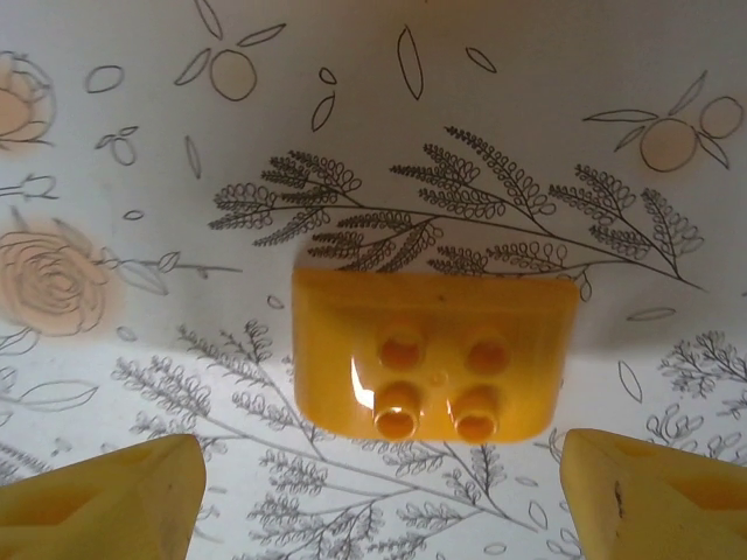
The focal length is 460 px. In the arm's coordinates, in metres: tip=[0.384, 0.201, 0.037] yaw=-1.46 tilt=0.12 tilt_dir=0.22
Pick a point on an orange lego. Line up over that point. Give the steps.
Orange lego: pixel (434, 368)
Where the gripper would land: (382, 451)
Gap right in the image ≈ 0.010 m
Gap up in the image ≈ 0.019 m
Image right, in the arm's axes = (cos(yaw), sin(yaw)) = (cos(-1.46), sin(-1.46)) = (0.111, -0.994)
Image up, in the arm's axes = (-sin(yaw), cos(yaw)) = (0.994, 0.111)
Move = gap right * image right + gap up * image up = 0.010 * (0.111, -0.994) + 0.019 * (0.994, 0.111) = (0.020, -0.008) m
Goal = tip + move = (0.384, 0.201) + (0.020, -0.008) = (0.404, 0.193) m
Distance to move = sqrt(0.020^2 + (-0.008)^2) = 0.022 m
Lined up before moving (within 0.02 m)? 0.022 >= 0.02, so no
